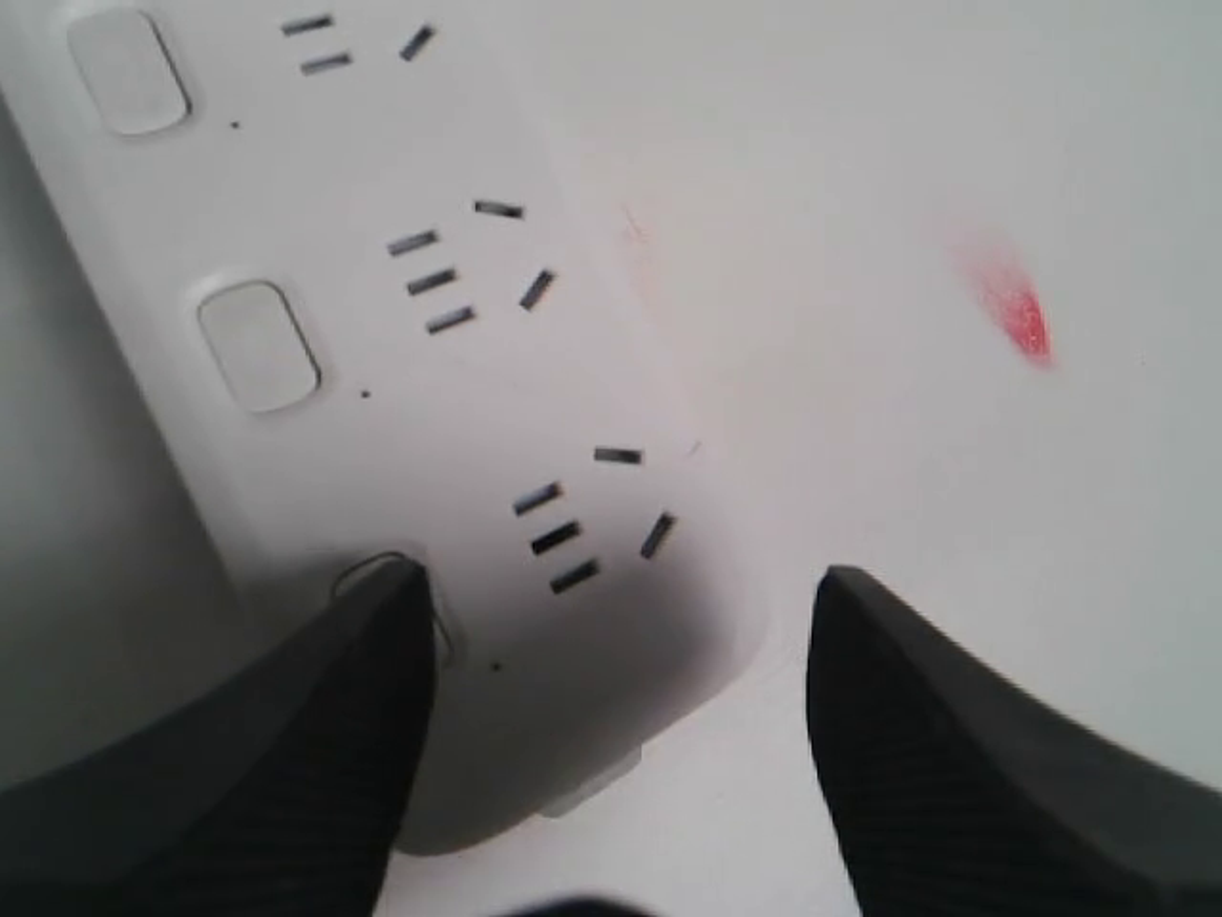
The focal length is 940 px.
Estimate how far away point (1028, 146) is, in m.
0.225
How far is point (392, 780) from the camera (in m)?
0.104
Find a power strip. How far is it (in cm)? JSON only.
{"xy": [384, 348], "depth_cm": 13.1}
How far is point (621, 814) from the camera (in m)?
0.168
